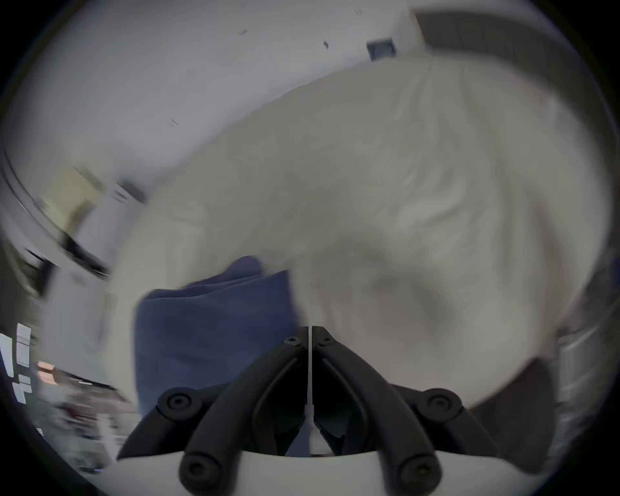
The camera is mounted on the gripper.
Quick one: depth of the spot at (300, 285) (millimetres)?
167
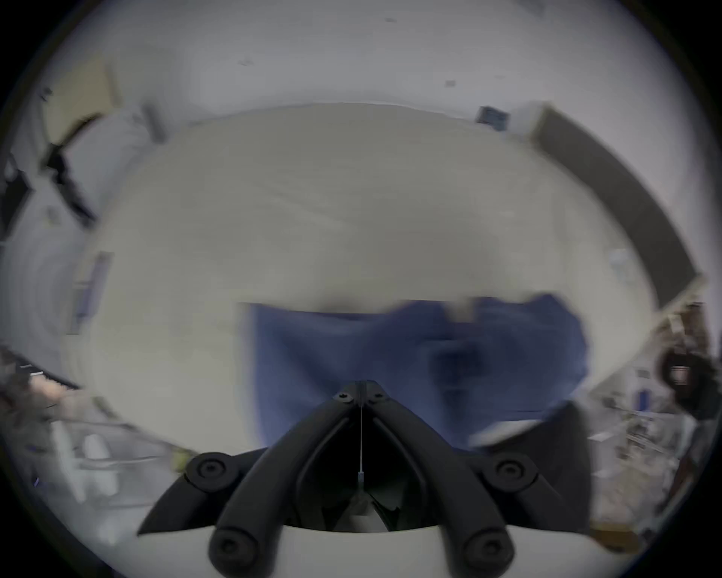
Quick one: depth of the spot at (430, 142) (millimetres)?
471
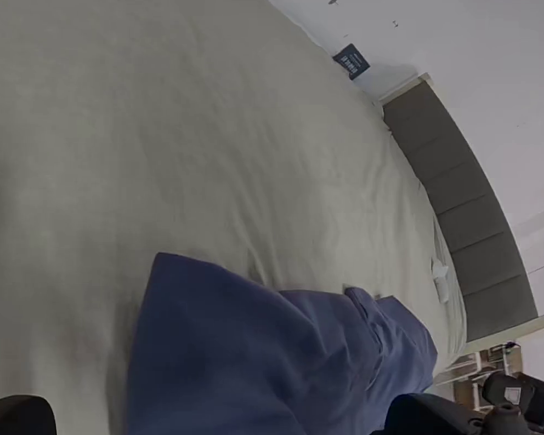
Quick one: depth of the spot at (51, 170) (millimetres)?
140
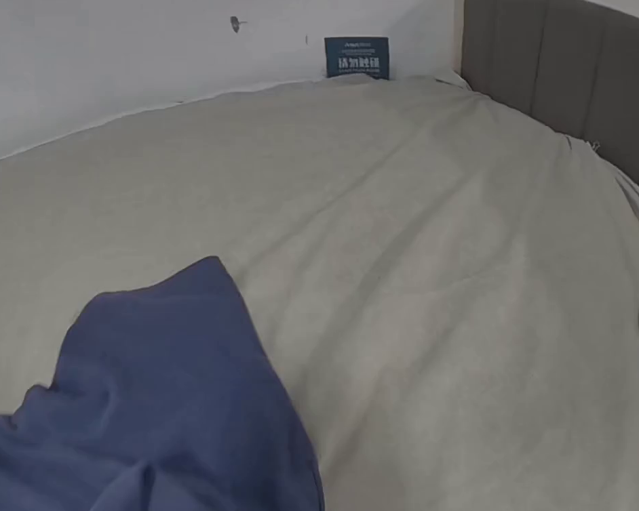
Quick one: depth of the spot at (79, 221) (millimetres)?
435
